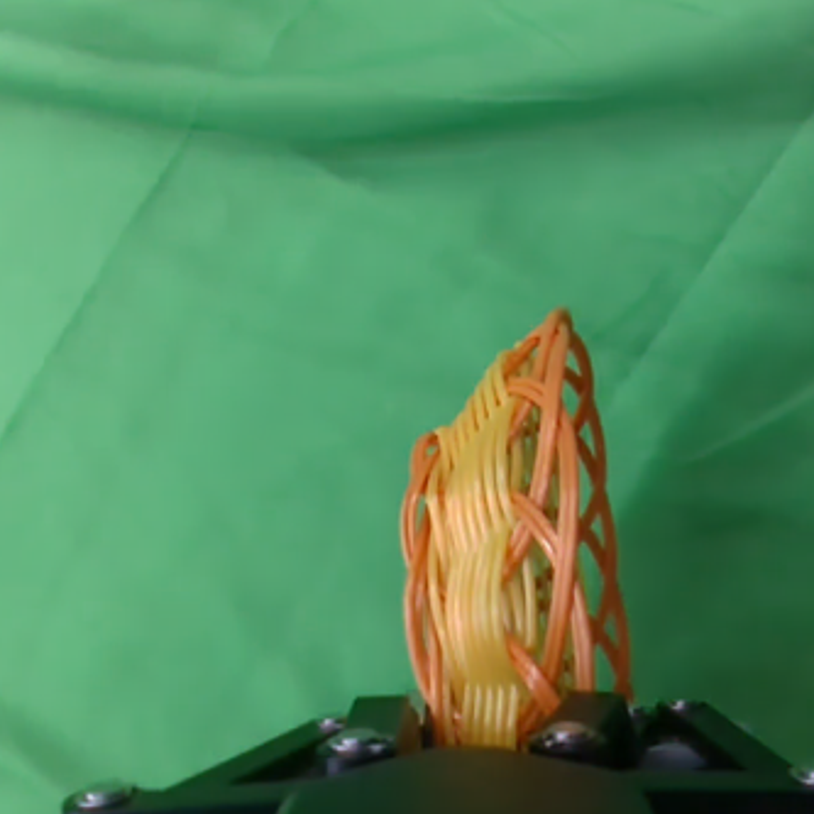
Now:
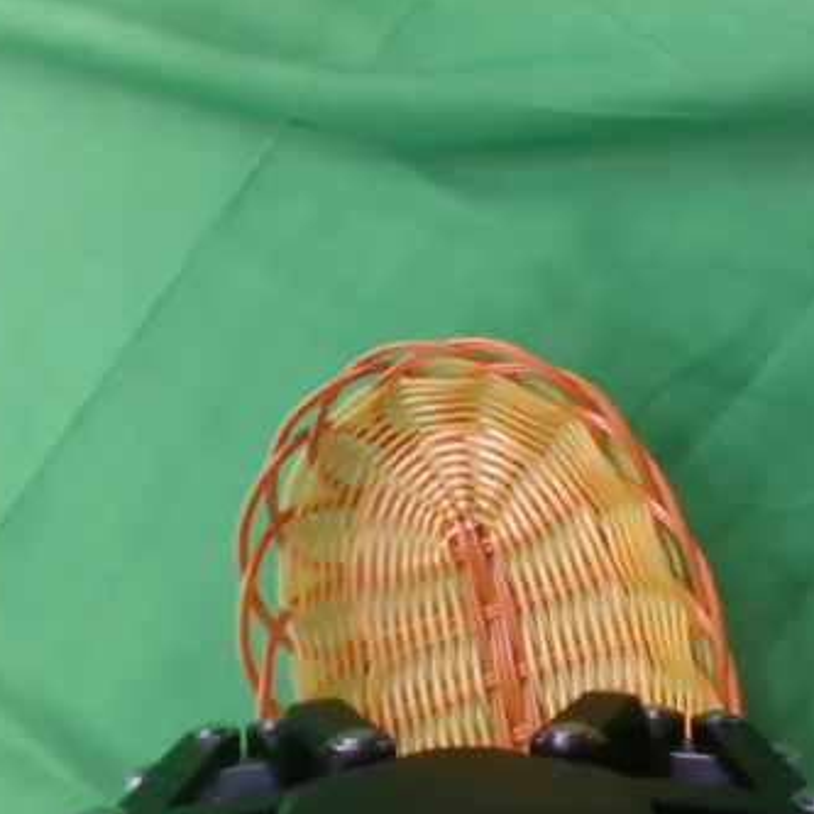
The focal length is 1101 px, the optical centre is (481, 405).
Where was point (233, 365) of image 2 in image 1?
[158, 365]
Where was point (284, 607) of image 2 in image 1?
moved
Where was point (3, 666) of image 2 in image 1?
out of view
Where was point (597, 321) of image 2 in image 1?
[503, 298]
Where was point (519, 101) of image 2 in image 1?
[412, 91]
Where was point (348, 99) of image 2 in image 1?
[248, 99]
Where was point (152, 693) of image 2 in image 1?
[105, 687]
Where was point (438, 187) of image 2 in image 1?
[342, 179]
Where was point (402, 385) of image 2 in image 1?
moved
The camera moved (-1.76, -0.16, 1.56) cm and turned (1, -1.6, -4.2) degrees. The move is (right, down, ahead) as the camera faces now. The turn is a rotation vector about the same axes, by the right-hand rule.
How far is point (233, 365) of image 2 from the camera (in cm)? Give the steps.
In image 1: (158, 365)
Lens distortion: small
Without the rotation = (158, 365) rotated by (-1, 1.6, 4.2) degrees = (194, 362)
Shift in x = 194 − 233 = -39 px
Pixels from centre = 194 − 481 = -287 px
Depth = (focal length × move right − pixels from centre × move ahead) ÷ shift = (1101 × (-1.76) − (-287) × 1.56) ÷ (-39) = (-1937.76 − (-447.72)) ÷ (-39) = -1490.04 ÷ (-39) = 38.2 cm
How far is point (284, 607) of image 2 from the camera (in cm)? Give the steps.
In image 1: it moved, so can't triangulate
Depth ≈ 35.0 cm
